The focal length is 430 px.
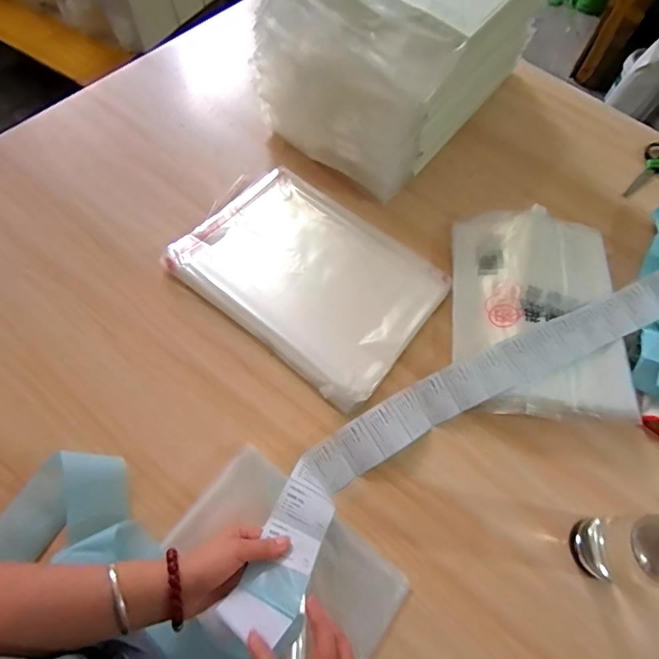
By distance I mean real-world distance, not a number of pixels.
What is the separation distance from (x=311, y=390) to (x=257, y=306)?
0.474 feet

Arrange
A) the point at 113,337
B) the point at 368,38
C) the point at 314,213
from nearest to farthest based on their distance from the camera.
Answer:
1. the point at 368,38
2. the point at 113,337
3. the point at 314,213

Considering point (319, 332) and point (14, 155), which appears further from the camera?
point (14, 155)

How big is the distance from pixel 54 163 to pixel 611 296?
89.3cm

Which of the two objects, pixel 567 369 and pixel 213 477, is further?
pixel 567 369

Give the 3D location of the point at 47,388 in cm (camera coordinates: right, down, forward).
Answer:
(-37.4, 7.8, 56.5)

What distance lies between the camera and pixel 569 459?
0.539m

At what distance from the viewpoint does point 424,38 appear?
526mm

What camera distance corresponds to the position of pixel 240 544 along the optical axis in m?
0.411

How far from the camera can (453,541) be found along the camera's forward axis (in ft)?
1.664

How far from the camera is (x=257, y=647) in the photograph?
1.152 ft

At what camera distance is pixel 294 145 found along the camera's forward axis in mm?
739

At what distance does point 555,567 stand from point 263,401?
394mm

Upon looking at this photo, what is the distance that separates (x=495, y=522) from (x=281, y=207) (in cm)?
53.1

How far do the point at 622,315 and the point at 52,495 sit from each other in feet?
2.487

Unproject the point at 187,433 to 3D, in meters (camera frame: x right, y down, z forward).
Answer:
(-0.178, 0.131, 0.537)

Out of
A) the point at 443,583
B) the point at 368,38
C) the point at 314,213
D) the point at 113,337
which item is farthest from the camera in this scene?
the point at 314,213

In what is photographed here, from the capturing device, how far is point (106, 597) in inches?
14.13

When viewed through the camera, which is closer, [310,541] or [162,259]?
[310,541]

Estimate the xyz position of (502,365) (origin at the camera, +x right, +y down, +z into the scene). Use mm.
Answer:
(227, 47, 561)

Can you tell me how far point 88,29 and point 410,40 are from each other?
6.152 ft

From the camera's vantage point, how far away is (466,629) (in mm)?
463

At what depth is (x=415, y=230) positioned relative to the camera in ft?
2.259
